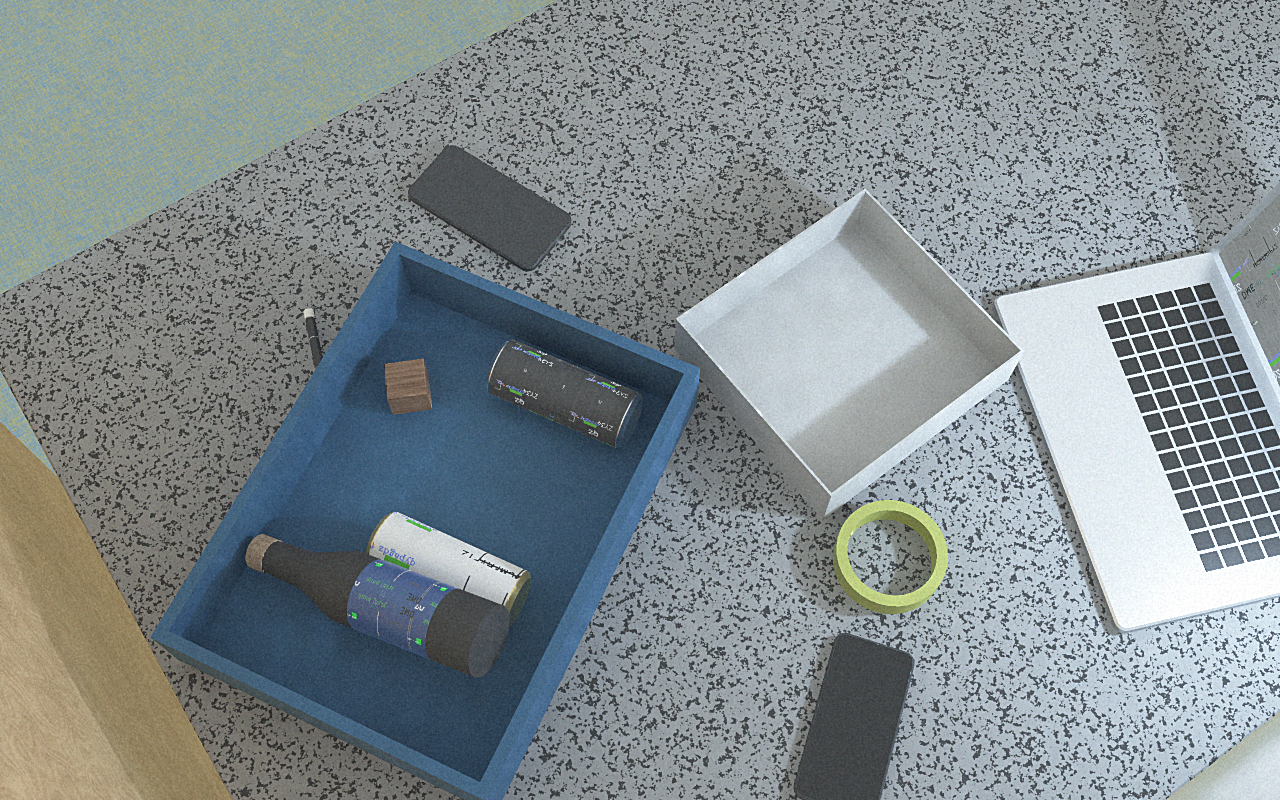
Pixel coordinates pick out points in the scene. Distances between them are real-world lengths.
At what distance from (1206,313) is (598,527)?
598 millimetres

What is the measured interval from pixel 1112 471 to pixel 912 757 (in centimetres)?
31.3

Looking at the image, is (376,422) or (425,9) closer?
(376,422)

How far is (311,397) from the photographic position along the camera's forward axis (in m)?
1.209

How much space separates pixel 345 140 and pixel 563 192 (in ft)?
0.742

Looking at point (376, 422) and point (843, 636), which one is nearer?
point (843, 636)

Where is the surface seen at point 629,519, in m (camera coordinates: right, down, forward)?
(-0.009, 0.100, 1.185)

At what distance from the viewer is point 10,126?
8.090 feet

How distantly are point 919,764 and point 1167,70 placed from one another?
759 mm

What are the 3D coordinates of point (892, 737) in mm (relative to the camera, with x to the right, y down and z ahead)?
(206, 276, 1157)

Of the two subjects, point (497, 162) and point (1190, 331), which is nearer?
point (1190, 331)

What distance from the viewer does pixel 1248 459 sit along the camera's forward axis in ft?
4.108

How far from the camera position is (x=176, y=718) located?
1477mm

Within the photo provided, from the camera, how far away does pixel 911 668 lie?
3.872 ft

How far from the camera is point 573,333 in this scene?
4.094 feet

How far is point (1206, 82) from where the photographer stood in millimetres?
1434

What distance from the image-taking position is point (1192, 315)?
1311 millimetres
